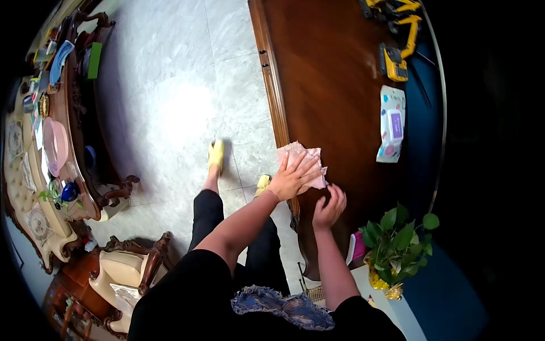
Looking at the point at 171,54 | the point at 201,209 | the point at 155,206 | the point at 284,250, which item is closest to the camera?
the point at 201,209

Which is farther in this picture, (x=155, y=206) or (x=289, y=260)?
(x=289, y=260)

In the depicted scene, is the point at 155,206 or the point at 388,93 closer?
the point at 388,93

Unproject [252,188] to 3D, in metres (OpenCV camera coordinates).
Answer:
(-0.108, 0.122, 1.120)

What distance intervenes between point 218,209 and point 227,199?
0.408m

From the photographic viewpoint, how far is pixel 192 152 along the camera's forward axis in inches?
39.22

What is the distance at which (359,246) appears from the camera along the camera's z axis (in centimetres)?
62.8

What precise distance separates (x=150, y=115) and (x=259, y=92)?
701mm

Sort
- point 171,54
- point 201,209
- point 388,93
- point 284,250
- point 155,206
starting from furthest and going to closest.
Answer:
1. point 284,250
2. point 155,206
3. point 171,54
4. point 201,209
5. point 388,93

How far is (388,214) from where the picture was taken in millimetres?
436

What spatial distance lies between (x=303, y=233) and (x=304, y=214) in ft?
0.315

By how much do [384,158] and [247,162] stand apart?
30.15 inches

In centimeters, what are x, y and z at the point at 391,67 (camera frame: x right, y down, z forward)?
(38.2, -31.9, 37.4)

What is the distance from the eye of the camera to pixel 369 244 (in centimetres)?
43.5

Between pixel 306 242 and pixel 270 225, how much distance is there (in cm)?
18.3

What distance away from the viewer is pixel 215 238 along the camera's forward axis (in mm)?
322

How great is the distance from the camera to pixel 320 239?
0.488m

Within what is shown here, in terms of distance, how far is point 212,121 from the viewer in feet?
3.142

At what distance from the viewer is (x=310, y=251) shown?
2.096ft

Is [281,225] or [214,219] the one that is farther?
[281,225]

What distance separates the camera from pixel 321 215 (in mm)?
492

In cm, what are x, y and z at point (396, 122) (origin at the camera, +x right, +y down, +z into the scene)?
(43.8, -15.8, 46.6)

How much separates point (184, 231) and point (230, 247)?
106.2cm
